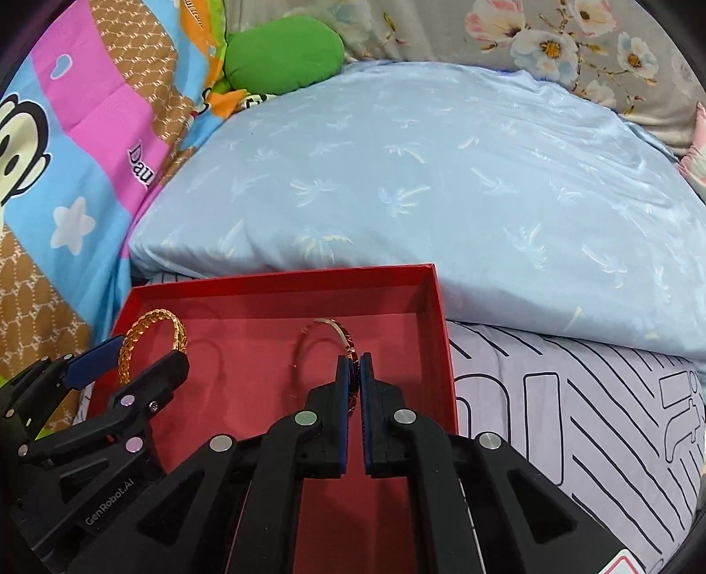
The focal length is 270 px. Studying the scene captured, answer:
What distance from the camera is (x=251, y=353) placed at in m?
0.183

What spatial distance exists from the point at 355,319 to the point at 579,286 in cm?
16.3

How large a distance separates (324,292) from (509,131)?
1.121ft

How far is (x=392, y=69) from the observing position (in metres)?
0.543

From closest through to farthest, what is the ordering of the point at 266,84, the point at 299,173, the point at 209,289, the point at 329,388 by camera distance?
the point at 329,388 < the point at 209,289 < the point at 299,173 < the point at 266,84

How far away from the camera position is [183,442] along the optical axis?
147 mm

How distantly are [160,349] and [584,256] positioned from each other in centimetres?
35.8

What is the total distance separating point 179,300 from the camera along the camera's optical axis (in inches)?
7.36

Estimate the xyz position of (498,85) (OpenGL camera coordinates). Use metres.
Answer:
(0.350, 0.512, -0.441)

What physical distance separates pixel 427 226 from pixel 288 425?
161mm

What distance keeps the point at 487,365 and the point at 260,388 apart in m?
0.149

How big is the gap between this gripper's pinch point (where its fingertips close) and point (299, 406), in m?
0.056

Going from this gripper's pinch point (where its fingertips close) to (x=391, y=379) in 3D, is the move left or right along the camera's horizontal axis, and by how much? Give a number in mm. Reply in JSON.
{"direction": "right", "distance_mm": 22}

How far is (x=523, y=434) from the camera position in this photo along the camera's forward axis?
0.409ft

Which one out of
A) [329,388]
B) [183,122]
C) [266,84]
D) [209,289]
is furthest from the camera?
[266,84]

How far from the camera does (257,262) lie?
19.4cm

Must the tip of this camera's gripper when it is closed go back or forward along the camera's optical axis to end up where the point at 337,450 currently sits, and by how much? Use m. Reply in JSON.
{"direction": "back", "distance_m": 0.061}

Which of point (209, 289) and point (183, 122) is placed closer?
point (209, 289)

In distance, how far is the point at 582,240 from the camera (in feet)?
0.533

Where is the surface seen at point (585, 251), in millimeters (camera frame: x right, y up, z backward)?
(184, 37, -156)

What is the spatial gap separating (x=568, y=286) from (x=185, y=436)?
28.6cm

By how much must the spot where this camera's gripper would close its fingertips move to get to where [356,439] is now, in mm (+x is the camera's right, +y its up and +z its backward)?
(0, -45, -14)

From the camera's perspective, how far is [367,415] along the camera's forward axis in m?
0.081

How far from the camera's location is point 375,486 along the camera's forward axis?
0.409 ft

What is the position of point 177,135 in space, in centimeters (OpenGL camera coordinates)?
(-28.2, 25.7, -31.1)

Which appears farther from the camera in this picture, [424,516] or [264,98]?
[264,98]
